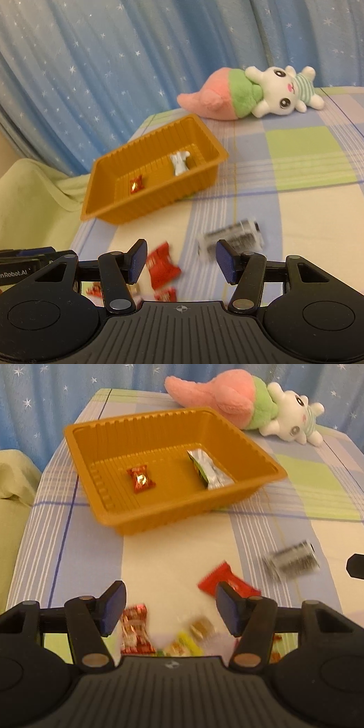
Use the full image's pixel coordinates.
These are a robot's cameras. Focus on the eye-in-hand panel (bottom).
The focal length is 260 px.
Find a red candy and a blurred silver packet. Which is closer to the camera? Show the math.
Red candy: at (141, 480), depth ≈ 36.6 cm
Blurred silver packet: at (291, 560), depth ≈ 30.9 cm
Comparison: 30.9 < 36.6
Closer to the camera: blurred silver packet
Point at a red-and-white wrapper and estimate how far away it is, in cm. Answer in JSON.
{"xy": [135, 630], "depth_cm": 23.6}
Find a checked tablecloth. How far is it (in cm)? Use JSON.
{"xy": [334, 498], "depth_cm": 44.4}
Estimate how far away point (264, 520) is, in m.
0.378
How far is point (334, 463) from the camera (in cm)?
54.0
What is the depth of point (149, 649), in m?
0.230
